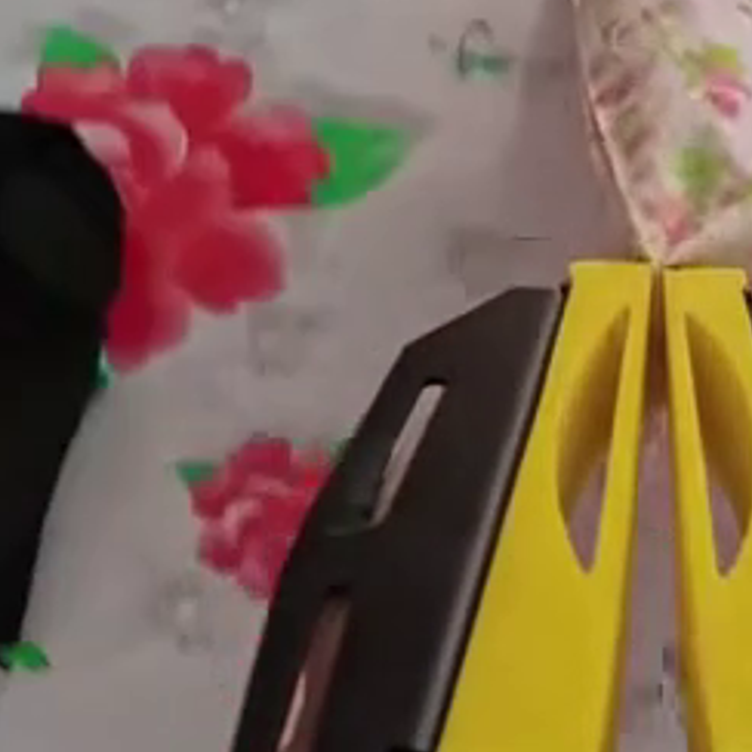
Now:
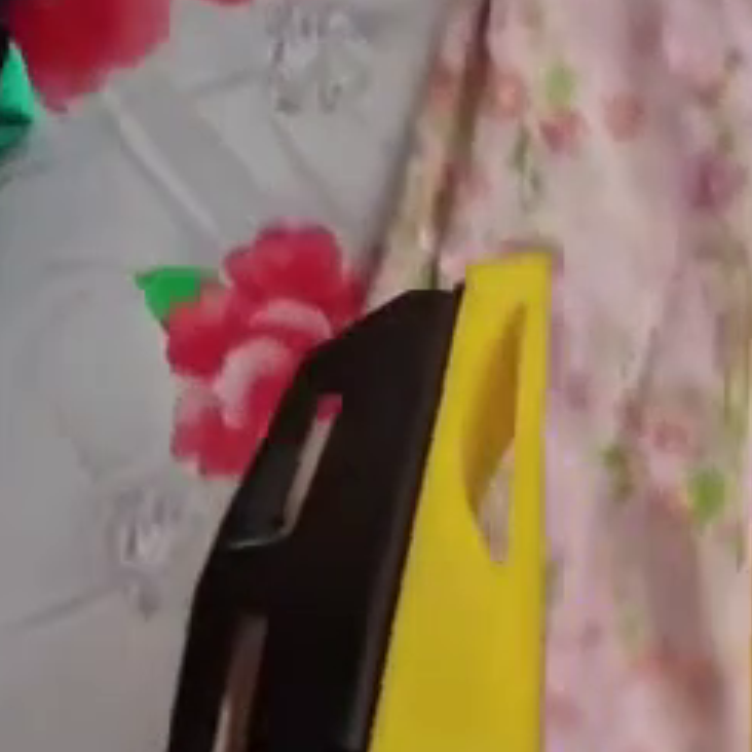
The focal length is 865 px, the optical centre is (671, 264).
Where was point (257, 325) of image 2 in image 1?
[247, 490]
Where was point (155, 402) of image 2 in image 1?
[187, 533]
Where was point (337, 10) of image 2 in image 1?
[288, 314]
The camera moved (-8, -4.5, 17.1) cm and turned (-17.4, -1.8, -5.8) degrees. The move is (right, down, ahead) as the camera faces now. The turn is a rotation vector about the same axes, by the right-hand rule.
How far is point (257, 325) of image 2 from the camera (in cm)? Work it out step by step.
Match in image 1: (247, 490)
Lens distortion: too large to triangulate
Estimated depth: about 21.5 cm
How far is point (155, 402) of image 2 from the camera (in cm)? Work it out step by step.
Match in image 1: (187, 533)
Lens distortion: too large to triangulate
Estimated depth: about 20.1 cm
